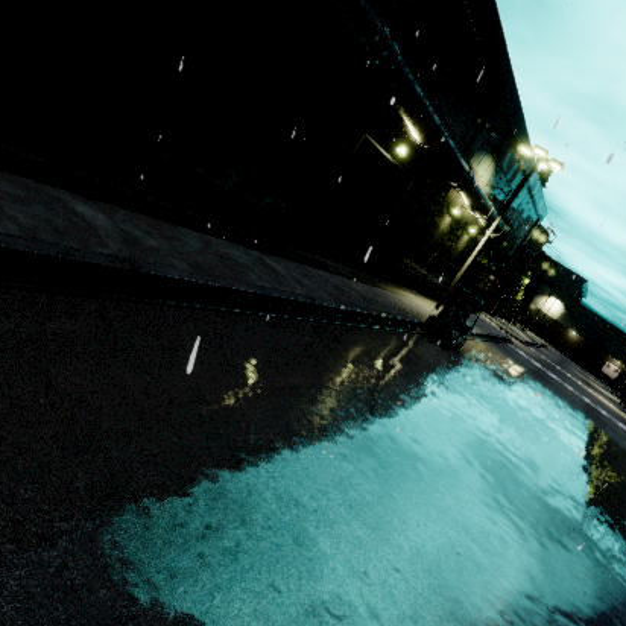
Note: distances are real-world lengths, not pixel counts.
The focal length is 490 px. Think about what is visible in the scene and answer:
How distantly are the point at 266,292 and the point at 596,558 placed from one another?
24.6 ft

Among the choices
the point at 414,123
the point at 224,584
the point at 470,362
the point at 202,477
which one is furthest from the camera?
the point at 470,362

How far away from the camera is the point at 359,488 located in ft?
19.6

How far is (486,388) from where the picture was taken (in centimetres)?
1606

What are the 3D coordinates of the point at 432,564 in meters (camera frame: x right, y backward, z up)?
(1.31, -5.48, -2.66)

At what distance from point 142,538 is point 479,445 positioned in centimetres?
786

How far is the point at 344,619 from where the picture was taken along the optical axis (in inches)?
164

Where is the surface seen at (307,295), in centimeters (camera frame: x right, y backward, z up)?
(-7, -1143, 45)

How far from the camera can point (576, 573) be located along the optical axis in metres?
7.37

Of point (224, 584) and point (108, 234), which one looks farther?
point (108, 234)

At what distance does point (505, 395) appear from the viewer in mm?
16811

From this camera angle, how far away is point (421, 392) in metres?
11.0

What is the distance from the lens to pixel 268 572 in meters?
4.15

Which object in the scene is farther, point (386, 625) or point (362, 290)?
point (362, 290)

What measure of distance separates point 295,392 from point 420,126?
1082 centimetres

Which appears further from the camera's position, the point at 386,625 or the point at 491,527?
the point at 491,527

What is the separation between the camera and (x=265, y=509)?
4.75m

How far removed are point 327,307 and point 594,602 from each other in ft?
24.3

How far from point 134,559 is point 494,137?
24.0 metres

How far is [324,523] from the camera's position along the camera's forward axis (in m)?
5.05

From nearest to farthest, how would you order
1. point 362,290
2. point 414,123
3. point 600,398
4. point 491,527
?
point 491,527, point 414,123, point 362,290, point 600,398

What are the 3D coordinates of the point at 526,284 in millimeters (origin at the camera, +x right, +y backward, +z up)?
(33744, -73002, 4435)

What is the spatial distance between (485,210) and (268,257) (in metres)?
15.4
